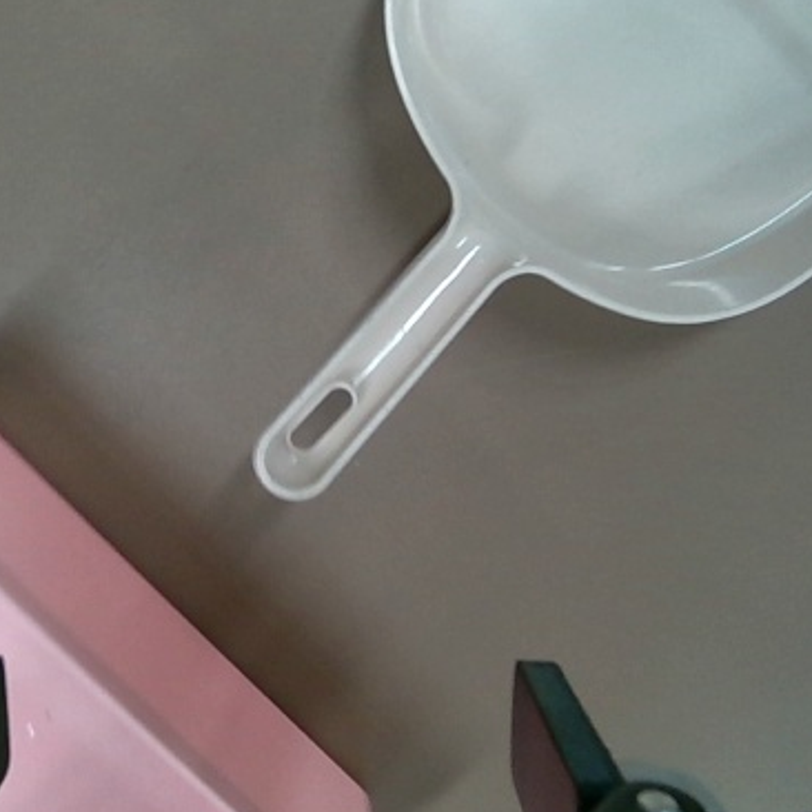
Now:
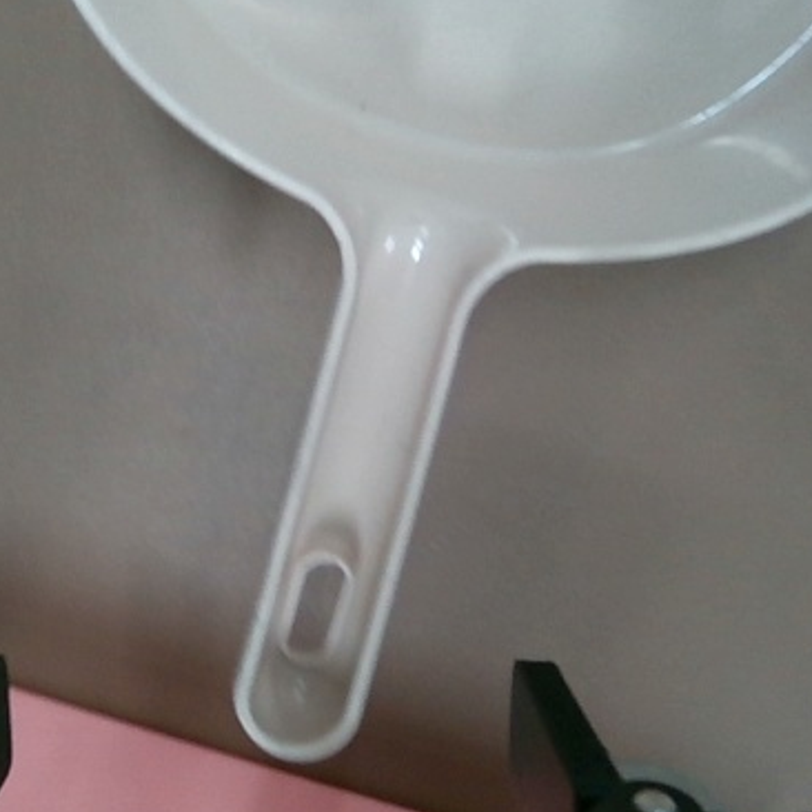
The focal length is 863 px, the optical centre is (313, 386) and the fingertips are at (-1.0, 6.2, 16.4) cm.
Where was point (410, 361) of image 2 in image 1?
[445, 305]
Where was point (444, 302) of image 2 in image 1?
[484, 278]
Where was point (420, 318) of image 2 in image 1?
[464, 282]
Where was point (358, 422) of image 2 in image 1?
[399, 325]
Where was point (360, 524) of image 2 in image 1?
[370, 385]
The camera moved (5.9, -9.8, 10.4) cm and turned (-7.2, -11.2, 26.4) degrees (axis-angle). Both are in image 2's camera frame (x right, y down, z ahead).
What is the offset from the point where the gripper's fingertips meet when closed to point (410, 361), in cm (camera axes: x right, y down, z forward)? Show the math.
Match in image 1: (445, 305)
Lens distortion: small
Corrected for the turn = (445, 305) rotated by (7.2, 11.2, -26.4) degrees = (544, 97)
Shift in y = 97 - 361 = -264 px
Pixels from centre = 97 - 386 = -289 px
Depth = (focal length * move down - pixels from centre * move ahead) / shift = (863 * (-9.8) - (-289) * 10.4) / (-264) = (-8457.4 - (-3005.6)) / (-264) = -5451.8 / (-264) = 20.7 cm
Right of the camera = (x - centre x) * depth / focal length = (410 - 313) * 20.7 / 863 = 2.3 cm
Down from the camera = (y - centre y) * depth / focal length = (361 - 386) * 20.7 / 863 = -0.6 cm
Offset = (right, down, depth) - fingertips = (2.3, -0.6, 20.7) - (-1.0, 6.2, 16.4) = (3.3, -6.8, 4.3) cm
Between the fingers? no
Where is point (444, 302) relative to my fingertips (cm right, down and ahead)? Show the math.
Match in image 1: (484, 278)
Lens distortion: small
Corrected for the turn = (484, 278) rotated by (7.2, 11.2, -26.4) degrees = (571, 49)
Shift in y = 49 - 302 = -253 px
Pixels from centre = 49 - 386 = -337 px
Depth = (focal length * move down - pixels from centre * move ahead) / shift = (863 * (-9.8) - (-337) * 10.4) / (-253) = (-8457.4 - (-3504.8)) / (-253) = -4952.6 / (-253) = 19.6 cm
Right of the camera = (x - centre x) * depth / focal length = (444 - 313) * 19.6 / 863 = 3.0 cm
Down from the camera = (y - centre y) * depth / focal length = (302 - 386) * 19.6 / 863 = -1.9 cm
Offset = (right, down, depth) - fingertips = (3.0, -1.9, 19.6) - (-1.0, 6.2, 16.4) = (4.0, -8.1, 3.2) cm
Between the fingers? no
